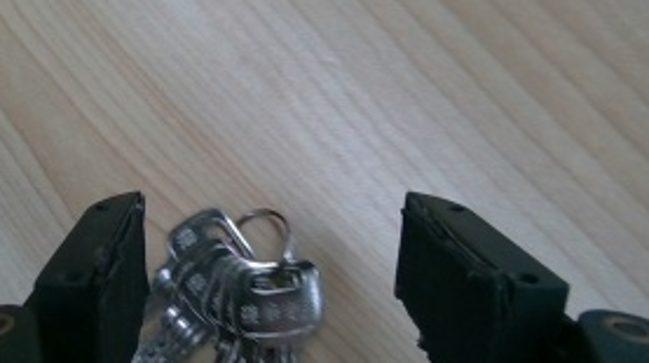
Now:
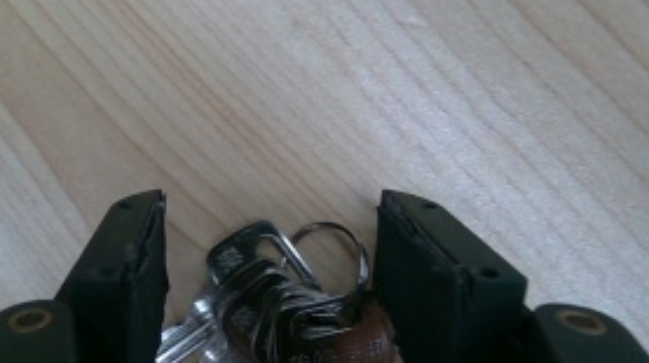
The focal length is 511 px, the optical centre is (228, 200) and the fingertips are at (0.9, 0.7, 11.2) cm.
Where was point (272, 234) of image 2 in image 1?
[219, 218]
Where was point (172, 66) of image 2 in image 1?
[144, 87]
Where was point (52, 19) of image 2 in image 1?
[48, 46]
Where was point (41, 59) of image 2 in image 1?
[36, 77]
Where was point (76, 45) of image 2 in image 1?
[66, 67]
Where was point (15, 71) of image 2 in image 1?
[14, 85]
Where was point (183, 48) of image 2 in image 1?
[154, 73]
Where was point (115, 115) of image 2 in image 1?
[97, 124]
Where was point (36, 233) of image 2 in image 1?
[24, 217]
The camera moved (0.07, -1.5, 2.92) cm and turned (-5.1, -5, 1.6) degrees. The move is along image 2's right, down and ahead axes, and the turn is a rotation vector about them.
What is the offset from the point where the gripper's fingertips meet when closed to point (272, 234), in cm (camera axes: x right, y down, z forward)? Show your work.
Match in image 1: (219, 218)
Lens distortion: small
Corrected for the turn = (219, 218) rotated by (5.1, 5, -1.6) degrees = (264, 172)
Parallax in y = 172 − 234 = -62 px
Pixels from centre = 172 − 200 = -28 px
Depth = (focal length × move down − pixels from centre × move ahead) / parallax = (511 × (-1.5) − (-28) × 2.92) / (-62) = (-766.5 − (-81.76)) / (-62) = -684.74 / (-62) = 11.0 cm
Right of the camera = (x − centre x) × depth / focal length = (272 − 228) × 11.0 / 511 = 0.9 cm
Down from the camera = (y − centre y) × depth / focal length = (234 − 200) × 11.0 / 511 = 0.7 cm
From the fingertips = (right, down, depth) − fingertips = (0.9, 0.7, 11.0) − (0.9, 0.7, 11.2) = (0.0, 0.0, -0.2) cm
Between the fingers? yes
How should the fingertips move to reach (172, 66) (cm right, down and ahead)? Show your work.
Match in image 1: (144, 87)
Lens distortion: small
Corrected for the turn = (144, 87) rotated by (5.1, 5, -1.6) degrees = (184, 42)
Parallax in y = 42 − 66 = -24 px
Pixels from centre = 42 − 200 = -158 px
Depth = (focal length × move down − pixels from centre × move ahead) / parallax = (511 × (-1.5) − (-158) × 2.92) / (-24) = (-766.5 − (-461.36)) / (-24) = -305.14 / (-24) = 12.7 cm
Right of the camera = (x − centre x) × depth / focal length = (172 − 228) × 12.7 / 511 = -1.4 cm
Down from the camera = (y − centre y) × depth / focal length = (66 − 200) × 12.7 / 511 = -3.3 cm
From the fingertips = (right, down, depth) − fingertips = (-1.4, -3.3, 12.7) − (0.9, 0.7, 11.2) = (-2.3, -4.0, 1.5) cm
Between the fingers? no
